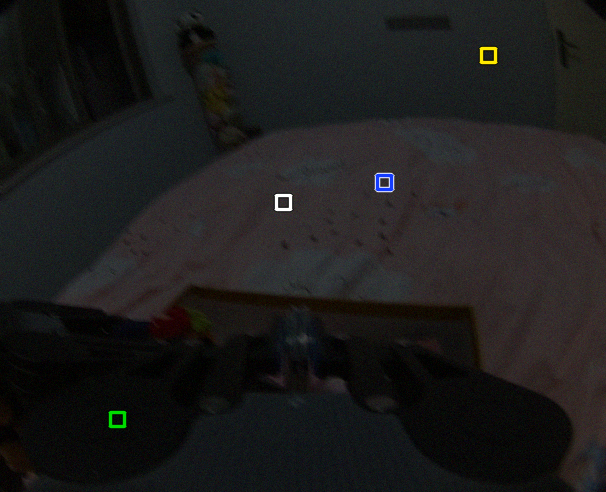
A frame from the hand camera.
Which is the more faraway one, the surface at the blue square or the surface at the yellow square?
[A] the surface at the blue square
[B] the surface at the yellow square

B

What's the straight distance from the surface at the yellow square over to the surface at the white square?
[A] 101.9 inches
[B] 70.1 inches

B

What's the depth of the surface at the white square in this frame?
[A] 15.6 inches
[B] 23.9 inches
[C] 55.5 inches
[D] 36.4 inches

B

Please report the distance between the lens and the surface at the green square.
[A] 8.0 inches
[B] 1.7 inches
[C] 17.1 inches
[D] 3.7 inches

B

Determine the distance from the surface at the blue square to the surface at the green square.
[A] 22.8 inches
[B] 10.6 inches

A

